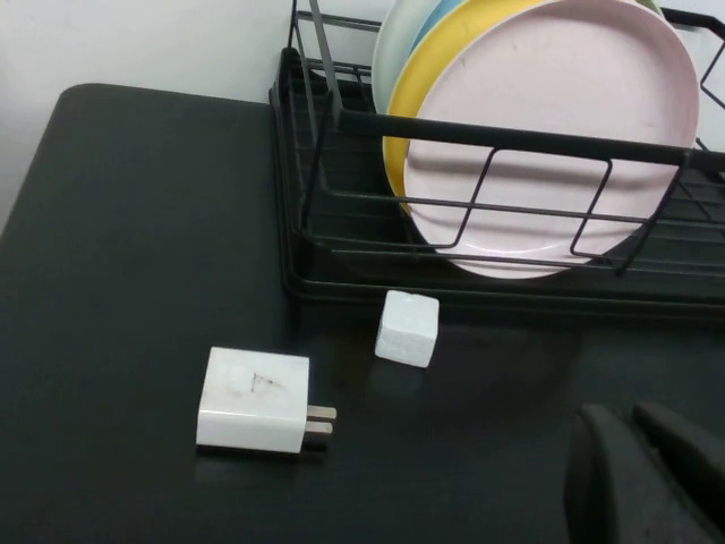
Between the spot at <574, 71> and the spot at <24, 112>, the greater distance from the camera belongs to the spot at <24, 112>.
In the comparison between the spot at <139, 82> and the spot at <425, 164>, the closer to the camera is the spot at <425, 164>.
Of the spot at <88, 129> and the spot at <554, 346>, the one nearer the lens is the spot at <554, 346>.
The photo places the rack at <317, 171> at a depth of 436 mm.
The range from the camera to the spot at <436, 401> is 405 mm.
